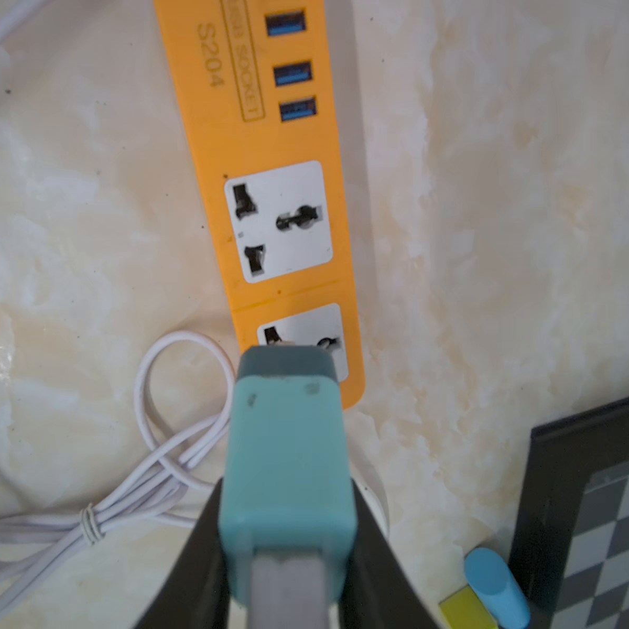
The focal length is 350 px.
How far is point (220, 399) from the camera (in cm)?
17.1
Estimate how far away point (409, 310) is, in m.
0.182
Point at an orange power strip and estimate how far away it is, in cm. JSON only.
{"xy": [248, 53], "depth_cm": 10.5}
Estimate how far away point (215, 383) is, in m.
0.168
